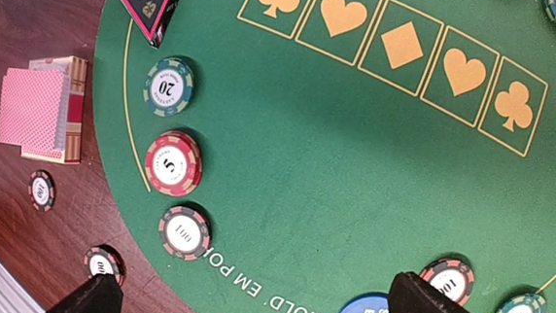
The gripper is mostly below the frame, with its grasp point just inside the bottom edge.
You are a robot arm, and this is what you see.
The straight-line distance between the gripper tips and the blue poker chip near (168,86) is 0.17 meters.
